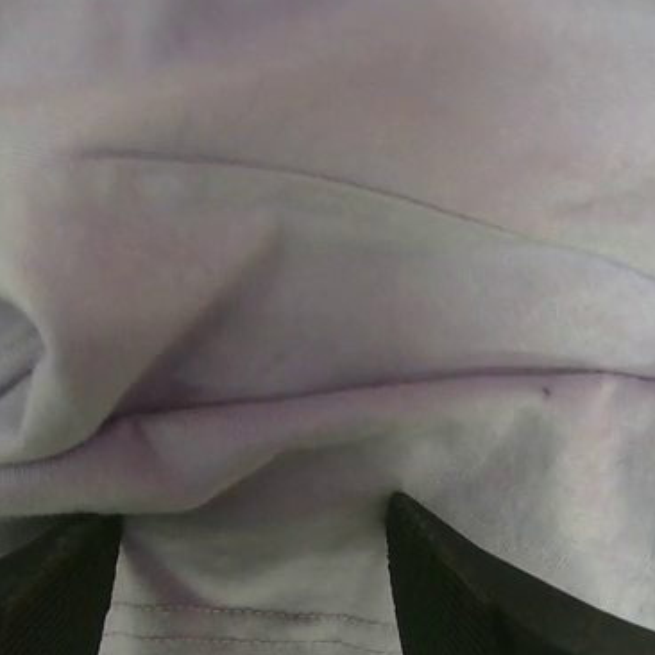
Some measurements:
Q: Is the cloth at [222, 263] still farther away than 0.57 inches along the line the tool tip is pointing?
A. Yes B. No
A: A
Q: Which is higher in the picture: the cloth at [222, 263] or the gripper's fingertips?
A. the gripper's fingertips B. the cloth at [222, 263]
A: B
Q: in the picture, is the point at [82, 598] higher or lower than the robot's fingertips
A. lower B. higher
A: A
